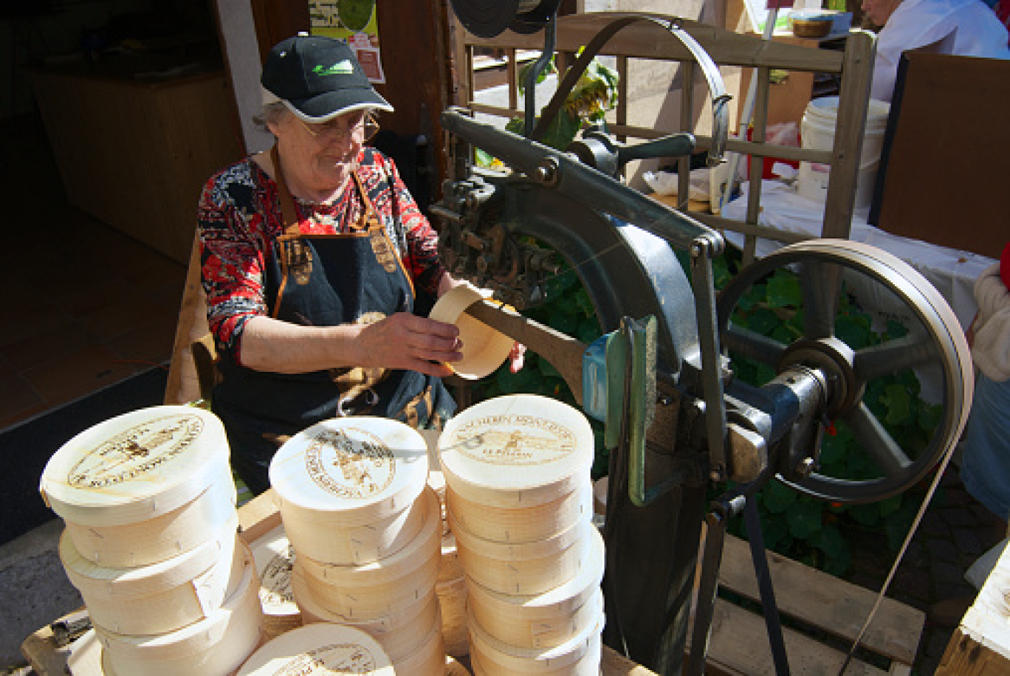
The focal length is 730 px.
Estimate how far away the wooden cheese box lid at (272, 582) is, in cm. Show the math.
Endpoints: (268, 532), (285, 632)
Physical size ≈ 19.4 cm
Size in the image = √((285 - 268)² + (632 - 532)²) = 101 px
Depth = focal length · physical size / size in the image = 730 · 19.4 / 101 = 140.2 cm
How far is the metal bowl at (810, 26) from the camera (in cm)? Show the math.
Endpoints: (792, 27), (831, 27)
Physical size ≈ 25.9 cm
Size in the image = 831 - 792 = 39 px
Depth = focal length · physical size / size in the image = 730 · 25.9 / 39 = 484.8 cm
